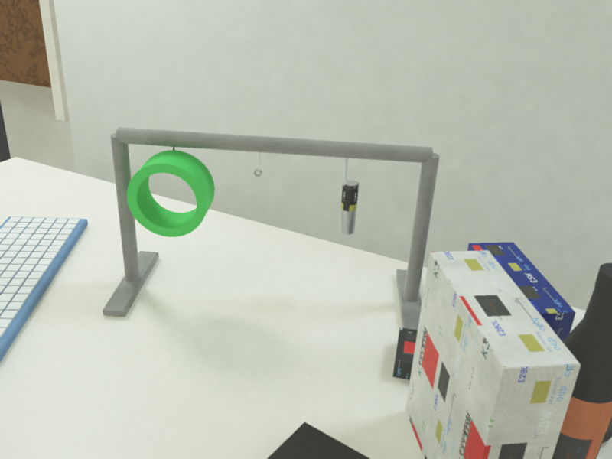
Is the point at (455, 354) nearer the camera than the point at (487, 23) is?
yes
How far away from the viewer does the battery at (349, 207) sit?
31.7 inches
Is the point at (327, 212) further away from the camera than the box at (485, 366)?
yes
Not the pixel distance, the real one: how far is the battery at (349, 207) from the box at (485, 366)?
14.4 inches
Can you measure the point at (327, 212) to the point at (423, 174)?
17.8 inches
What is the distance between the camera and the point at (585, 291)?
41.1 inches
